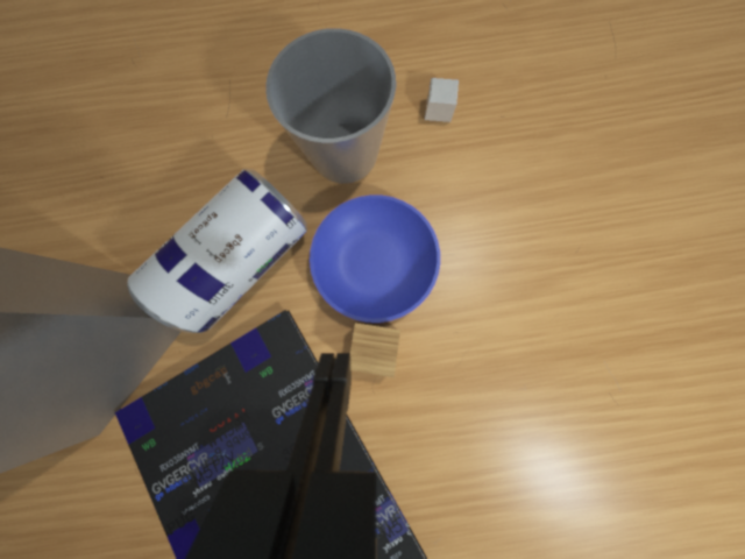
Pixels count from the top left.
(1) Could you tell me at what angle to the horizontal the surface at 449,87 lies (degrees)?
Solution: 1
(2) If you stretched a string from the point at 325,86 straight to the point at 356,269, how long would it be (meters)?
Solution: 0.156
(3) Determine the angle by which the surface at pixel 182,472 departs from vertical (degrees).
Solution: 90
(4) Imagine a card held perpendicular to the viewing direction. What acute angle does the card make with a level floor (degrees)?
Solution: 10
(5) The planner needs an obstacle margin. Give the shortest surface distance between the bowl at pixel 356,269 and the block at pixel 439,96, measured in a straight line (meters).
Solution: 0.096
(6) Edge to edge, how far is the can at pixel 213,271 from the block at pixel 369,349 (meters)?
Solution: 0.082
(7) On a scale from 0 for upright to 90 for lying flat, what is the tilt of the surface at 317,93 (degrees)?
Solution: 10
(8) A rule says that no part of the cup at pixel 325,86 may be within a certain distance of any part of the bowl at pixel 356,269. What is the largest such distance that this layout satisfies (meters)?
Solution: 0.023
